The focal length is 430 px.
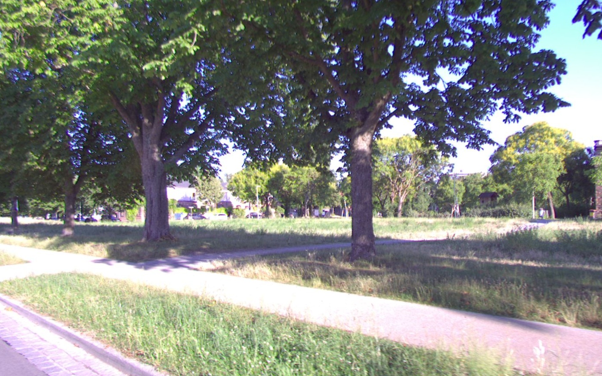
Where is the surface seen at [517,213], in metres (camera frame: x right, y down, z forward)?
(18.41, 2.12, 35.52)

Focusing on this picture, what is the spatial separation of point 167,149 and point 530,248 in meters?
13.4

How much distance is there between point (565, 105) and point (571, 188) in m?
44.7

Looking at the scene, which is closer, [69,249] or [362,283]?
[362,283]

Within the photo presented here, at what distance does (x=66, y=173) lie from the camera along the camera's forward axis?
2188 centimetres

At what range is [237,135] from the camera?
19.2 m

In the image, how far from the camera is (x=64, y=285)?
32.4 feet

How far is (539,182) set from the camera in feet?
114

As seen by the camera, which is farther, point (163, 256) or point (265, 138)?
point (265, 138)

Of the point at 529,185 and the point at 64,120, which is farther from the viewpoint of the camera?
the point at 529,185

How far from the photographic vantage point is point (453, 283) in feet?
24.2

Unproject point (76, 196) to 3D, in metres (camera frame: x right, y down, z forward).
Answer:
(-12.00, 0.48, 24.33)

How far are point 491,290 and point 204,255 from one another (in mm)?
10216

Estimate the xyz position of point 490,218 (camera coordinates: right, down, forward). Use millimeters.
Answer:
(16857, 2595, 37370)

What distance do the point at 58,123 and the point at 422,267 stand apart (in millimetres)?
20494

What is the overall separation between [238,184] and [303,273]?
50.5m

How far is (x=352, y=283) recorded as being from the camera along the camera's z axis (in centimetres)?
810

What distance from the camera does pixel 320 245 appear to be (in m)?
18.4

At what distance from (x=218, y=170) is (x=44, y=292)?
47.9ft

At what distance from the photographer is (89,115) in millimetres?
19841

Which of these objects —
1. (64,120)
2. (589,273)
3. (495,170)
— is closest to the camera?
(589,273)

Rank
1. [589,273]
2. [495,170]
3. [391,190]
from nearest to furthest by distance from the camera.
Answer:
[589,273], [495,170], [391,190]

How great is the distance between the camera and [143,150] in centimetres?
1678
